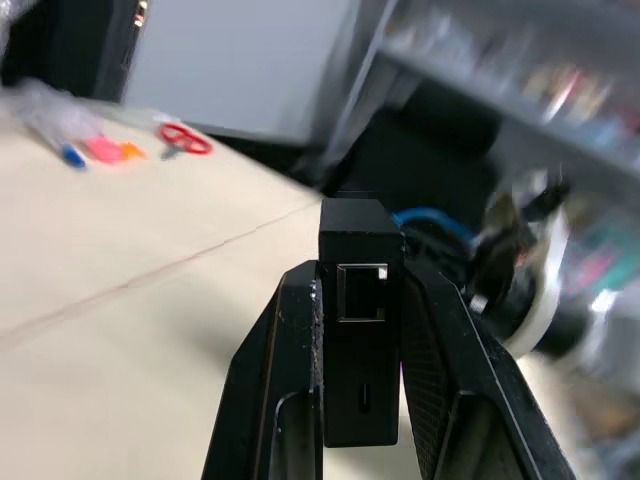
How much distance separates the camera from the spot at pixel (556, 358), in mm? The depth is 226 mm.
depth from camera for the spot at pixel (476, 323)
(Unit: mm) The spot at pixel (476, 323) sits about 69 mm away.
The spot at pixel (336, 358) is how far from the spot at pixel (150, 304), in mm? The distance is about 217 mm.
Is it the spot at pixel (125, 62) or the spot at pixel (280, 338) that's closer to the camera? Closer: the spot at pixel (280, 338)
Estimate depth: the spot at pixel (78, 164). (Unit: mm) Depth: 413 mm.
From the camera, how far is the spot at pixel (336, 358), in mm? Around 90 mm.
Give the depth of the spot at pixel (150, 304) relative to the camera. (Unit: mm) About 270 mm from the camera.
